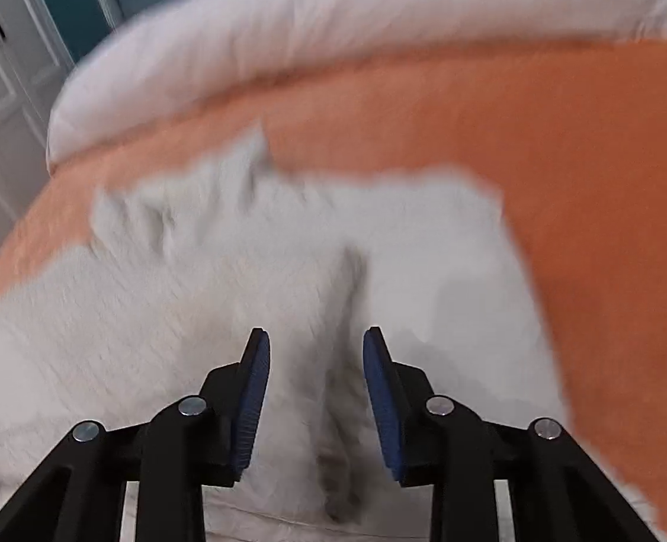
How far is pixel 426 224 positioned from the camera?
22.1 cm

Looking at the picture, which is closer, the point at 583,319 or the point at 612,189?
the point at 583,319

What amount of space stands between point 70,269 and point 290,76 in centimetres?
49.3

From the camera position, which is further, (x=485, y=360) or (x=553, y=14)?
(x=553, y=14)

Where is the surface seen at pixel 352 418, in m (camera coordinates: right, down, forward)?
(0.009, 0.068, 0.159)

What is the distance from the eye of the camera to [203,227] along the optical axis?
282 mm

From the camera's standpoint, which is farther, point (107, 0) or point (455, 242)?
point (107, 0)

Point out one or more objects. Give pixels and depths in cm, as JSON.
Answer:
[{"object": "jacket", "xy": [209, 284], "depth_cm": 23.6}]

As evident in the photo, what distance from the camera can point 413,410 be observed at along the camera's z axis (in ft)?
0.266

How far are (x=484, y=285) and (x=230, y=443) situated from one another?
14.6 cm

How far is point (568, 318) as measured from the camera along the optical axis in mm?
178

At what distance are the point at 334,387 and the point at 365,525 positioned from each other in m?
0.068

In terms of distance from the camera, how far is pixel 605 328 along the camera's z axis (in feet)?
0.542

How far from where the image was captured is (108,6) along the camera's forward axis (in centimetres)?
103.6

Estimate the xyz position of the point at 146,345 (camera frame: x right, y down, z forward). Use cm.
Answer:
(-12.4, 5.2, 21.9)

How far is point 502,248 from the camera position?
18.0 centimetres

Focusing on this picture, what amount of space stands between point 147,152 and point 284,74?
282 mm

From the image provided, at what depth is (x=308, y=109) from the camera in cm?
46.7
